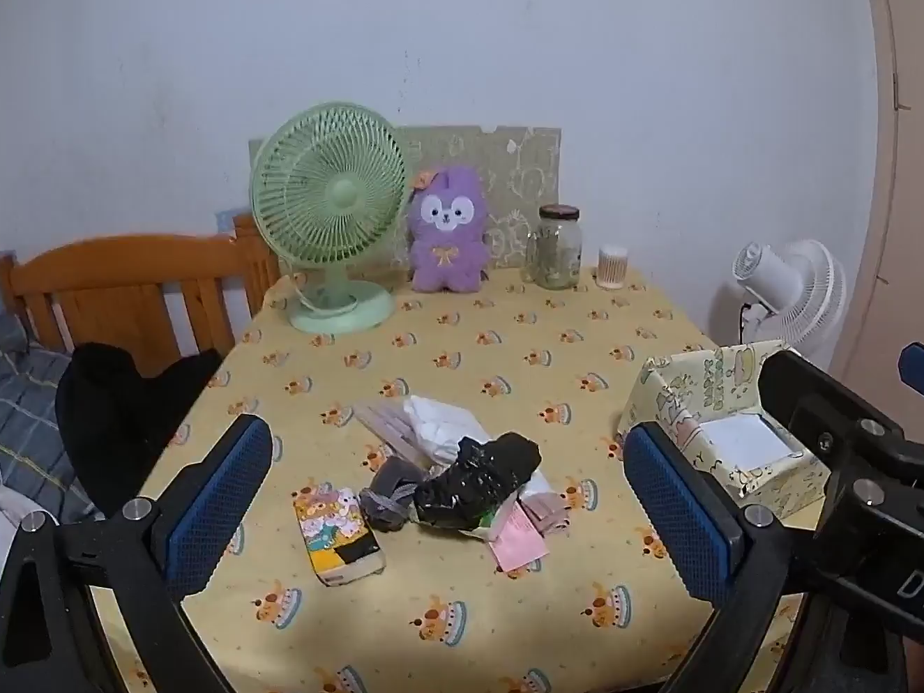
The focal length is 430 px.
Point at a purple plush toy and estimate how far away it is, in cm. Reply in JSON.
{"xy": [450, 210], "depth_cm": 72.5}
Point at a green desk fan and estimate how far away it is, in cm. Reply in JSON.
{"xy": [330, 181], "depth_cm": 49.4}
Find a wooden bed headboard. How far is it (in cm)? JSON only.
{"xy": [106, 282], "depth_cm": 77.7}
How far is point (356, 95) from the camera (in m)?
0.71
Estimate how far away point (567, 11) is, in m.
0.66
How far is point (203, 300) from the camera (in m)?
0.81
